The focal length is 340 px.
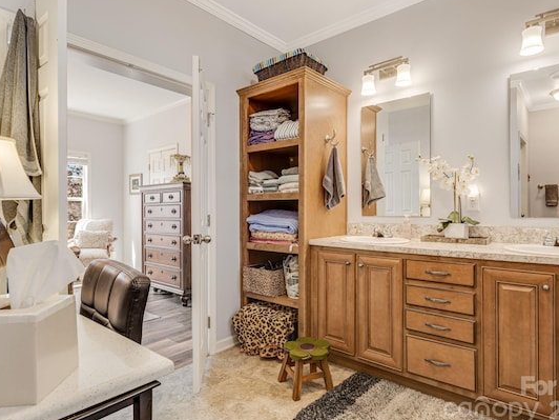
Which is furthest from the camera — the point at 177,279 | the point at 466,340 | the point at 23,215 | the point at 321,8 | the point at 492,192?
the point at 177,279

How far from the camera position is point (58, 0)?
1.32m

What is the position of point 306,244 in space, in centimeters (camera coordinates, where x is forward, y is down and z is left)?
(253, 26, -20)

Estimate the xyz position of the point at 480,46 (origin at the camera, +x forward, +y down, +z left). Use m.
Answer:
(2.28, -1.12, -1.39)

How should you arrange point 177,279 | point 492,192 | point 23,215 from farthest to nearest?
point 177,279
point 492,192
point 23,215

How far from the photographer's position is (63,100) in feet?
4.23

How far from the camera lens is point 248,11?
281 cm

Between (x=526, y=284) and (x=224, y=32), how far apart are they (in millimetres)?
2791

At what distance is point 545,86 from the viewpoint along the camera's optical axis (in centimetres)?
206

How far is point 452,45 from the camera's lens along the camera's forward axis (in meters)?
2.41

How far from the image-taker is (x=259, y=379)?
2.28 metres

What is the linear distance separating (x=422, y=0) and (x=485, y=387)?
2.66 meters

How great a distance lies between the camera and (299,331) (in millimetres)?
2547

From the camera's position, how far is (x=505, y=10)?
2179 mm

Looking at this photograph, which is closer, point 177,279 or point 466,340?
point 466,340

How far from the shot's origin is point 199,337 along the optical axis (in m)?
2.15

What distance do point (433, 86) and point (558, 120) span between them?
0.83 metres

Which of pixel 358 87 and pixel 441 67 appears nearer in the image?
pixel 441 67

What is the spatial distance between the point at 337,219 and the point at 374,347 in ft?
3.53

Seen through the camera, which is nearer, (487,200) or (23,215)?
(23,215)

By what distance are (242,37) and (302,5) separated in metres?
0.59

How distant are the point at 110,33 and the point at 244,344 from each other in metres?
2.39

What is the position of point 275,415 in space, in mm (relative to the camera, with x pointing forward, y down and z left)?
(1874, 1143, 18)
